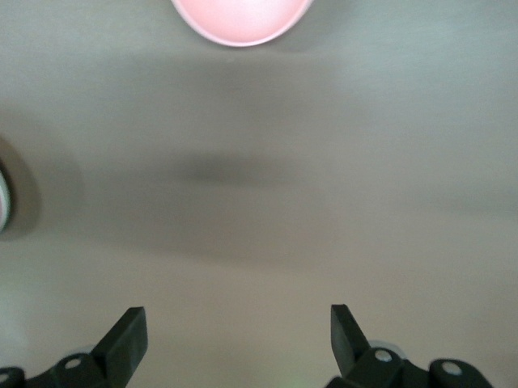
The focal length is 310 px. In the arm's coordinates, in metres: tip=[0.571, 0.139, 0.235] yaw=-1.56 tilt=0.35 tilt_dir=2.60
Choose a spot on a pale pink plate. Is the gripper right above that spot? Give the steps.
Pale pink plate: at (239, 23)
Going straight down, the gripper lands at: (287, 166)
Offset right in the image ≈ -0.050 m
Offset up in the image ≈ 0.154 m
Image right, in the arm's axes = (cos(yaw), sin(yaw)) = (cos(-1.56), sin(-1.56)) = (0.011, -1.000)
Image up, in the arm's axes = (-sin(yaw), cos(yaw)) = (1.000, 0.011)
Move = offset right × image right + offset up × image up = -0.050 × (0.011, -1.000) + 0.154 × (1.000, 0.011) = (0.153, 0.052) m
Goal = tip + move = (0.571, 0.139) + (0.153, 0.052) = (0.724, 0.191) m
Distance to move = √(0.153² + 0.052²) = 0.162 m
Lined up (within 0.02 m)? 0.162 ≥ 0.02, so no
